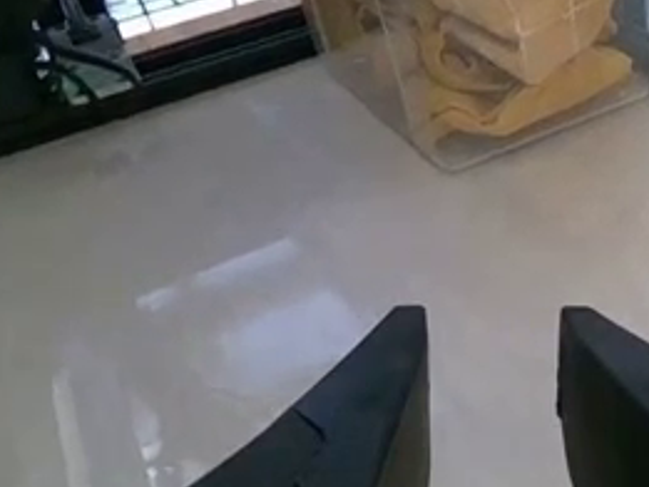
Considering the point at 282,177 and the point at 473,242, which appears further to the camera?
the point at 282,177

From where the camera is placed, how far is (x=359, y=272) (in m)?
0.382

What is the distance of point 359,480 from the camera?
0.062 meters

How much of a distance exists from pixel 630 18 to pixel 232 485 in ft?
1.398

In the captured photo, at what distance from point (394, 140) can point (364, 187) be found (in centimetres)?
5.2

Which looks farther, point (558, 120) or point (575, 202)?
point (558, 120)

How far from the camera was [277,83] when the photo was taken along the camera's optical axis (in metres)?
0.584

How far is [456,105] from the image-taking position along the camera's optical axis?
1.422 ft

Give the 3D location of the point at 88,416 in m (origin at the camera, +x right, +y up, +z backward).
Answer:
(-0.092, -0.068, -0.340)

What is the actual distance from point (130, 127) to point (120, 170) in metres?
0.062

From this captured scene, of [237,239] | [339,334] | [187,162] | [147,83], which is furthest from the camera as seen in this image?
[147,83]

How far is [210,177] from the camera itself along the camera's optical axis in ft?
1.596

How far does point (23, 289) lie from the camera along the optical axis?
1.405 ft

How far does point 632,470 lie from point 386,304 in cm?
28.0

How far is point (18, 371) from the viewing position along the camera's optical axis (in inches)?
14.78

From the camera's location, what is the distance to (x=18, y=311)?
0.414 m

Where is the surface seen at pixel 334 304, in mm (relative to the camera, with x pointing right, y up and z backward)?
(6, -27, -364)

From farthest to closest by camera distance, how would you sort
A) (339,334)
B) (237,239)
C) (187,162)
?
1. (187,162)
2. (237,239)
3. (339,334)

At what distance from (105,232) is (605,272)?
10.50 inches

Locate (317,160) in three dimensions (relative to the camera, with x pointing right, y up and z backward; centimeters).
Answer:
(-0.3, 4.9, -47.7)

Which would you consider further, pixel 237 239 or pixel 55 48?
pixel 55 48

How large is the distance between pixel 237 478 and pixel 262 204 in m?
0.388

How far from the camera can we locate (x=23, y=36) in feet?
1.798
